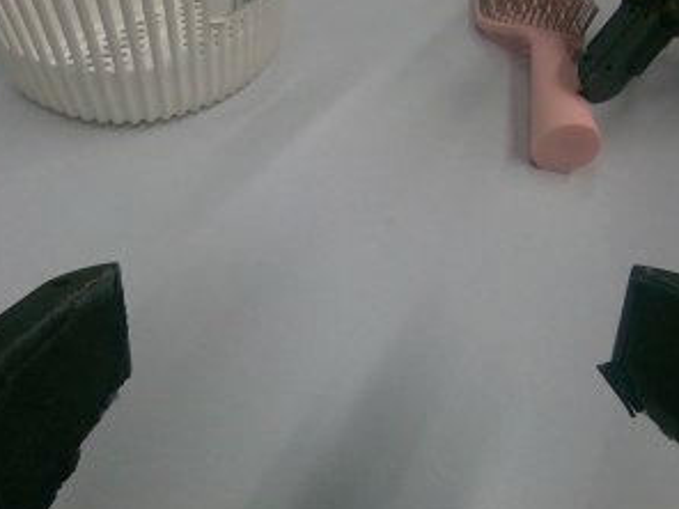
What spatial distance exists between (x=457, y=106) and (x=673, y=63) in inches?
6.85

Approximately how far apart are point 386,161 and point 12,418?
0.206 metres

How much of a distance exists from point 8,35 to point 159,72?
62 millimetres

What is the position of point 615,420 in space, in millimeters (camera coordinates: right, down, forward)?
(95, 57, 174)

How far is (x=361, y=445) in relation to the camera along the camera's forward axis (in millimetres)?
158

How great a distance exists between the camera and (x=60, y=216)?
200 millimetres

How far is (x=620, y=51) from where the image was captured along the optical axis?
0.234 meters

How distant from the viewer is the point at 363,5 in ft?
1.109

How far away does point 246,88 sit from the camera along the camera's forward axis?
0.266 m

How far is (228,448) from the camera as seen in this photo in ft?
0.502

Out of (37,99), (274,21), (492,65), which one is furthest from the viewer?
(492,65)

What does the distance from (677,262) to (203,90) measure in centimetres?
23.0

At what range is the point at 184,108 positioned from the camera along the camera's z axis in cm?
23.4

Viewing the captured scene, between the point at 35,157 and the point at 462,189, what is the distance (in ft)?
0.643

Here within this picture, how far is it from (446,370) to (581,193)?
0.414 ft

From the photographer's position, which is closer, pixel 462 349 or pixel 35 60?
pixel 462 349

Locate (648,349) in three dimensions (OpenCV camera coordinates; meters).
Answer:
(0.049, 0.015, 0.081)

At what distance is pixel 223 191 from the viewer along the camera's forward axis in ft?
0.718

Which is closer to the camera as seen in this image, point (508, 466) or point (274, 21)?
point (508, 466)

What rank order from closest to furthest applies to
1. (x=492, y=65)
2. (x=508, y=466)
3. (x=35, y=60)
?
1. (x=508, y=466)
2. (x=35, y=60)
3. (x=492, y=65)

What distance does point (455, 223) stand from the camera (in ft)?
0.732

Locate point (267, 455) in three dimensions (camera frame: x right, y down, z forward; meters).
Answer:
(-0.022, 0.062, 0.153)

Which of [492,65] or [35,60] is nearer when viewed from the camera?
[35,60]
